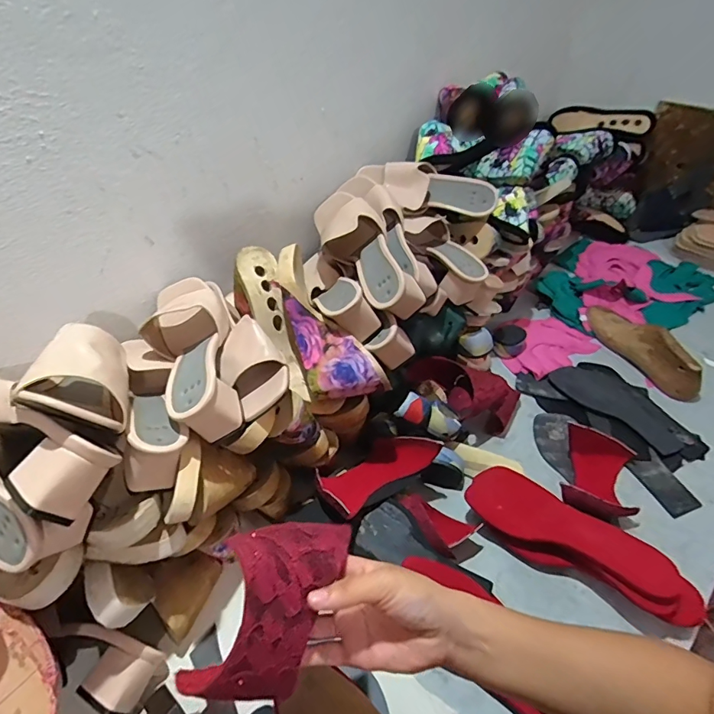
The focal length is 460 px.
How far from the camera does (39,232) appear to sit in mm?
480

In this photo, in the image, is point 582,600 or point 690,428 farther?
point 690,428

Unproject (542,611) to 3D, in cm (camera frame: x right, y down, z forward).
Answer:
(22.0, 30.2, 54.6)

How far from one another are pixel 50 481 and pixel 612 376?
2.681 ft

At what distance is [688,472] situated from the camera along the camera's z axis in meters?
0.663

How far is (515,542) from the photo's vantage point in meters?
0.578

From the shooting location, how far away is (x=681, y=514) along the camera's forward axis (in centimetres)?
62.0

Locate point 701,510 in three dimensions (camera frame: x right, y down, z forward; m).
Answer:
(0.464, 0.207, 0.621)

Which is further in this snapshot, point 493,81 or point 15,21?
point 493,81

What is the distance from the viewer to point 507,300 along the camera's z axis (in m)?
0.923

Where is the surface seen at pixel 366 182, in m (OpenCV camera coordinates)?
(0.015, -0.280, 0.739)

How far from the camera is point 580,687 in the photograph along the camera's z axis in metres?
0.310

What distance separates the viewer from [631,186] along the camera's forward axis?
45.13 inches

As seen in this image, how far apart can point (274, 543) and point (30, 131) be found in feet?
1.457

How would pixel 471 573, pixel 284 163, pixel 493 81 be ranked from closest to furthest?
pixel 471 573 → pixel 284 163 → pixel 493 81

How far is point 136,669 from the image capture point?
1.540 ft

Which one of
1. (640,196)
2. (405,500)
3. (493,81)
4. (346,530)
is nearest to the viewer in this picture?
(346,530)

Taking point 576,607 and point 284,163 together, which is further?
point 284,163

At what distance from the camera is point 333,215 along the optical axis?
0.691 metres

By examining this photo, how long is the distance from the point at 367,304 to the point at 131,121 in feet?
1.085

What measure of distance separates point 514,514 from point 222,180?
0.575m

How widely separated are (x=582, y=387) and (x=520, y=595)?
0.364 m

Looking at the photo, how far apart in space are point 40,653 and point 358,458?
1.285 ft
